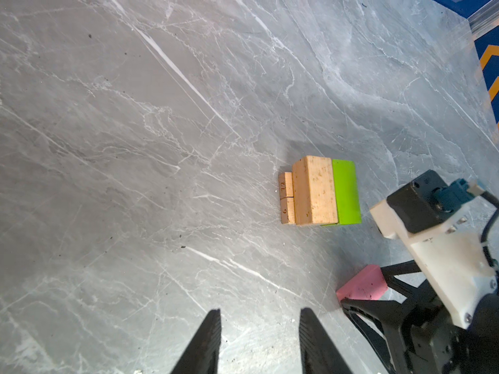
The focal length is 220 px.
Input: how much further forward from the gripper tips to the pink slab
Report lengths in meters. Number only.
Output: 0.114
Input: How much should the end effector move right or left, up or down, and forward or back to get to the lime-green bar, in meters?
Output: right: 0.087, then up: 0.002, then forward: 0.145
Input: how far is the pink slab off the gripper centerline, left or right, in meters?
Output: right: 0.117
